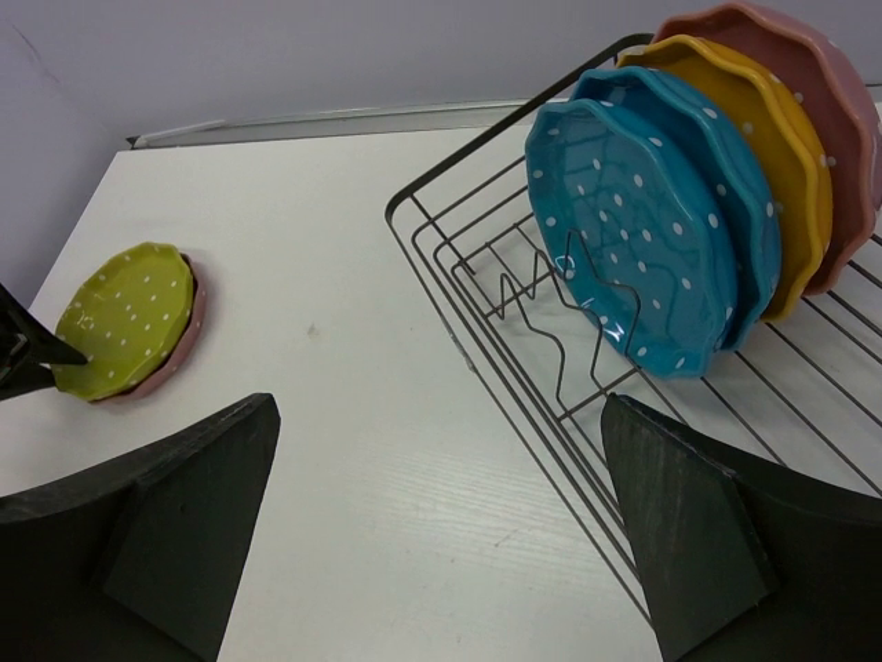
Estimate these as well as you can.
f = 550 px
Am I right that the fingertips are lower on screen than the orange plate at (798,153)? yes
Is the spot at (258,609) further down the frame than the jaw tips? yes
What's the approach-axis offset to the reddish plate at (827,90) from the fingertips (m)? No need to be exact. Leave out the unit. 0.18
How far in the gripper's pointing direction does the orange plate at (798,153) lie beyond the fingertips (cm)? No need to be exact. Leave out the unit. 15
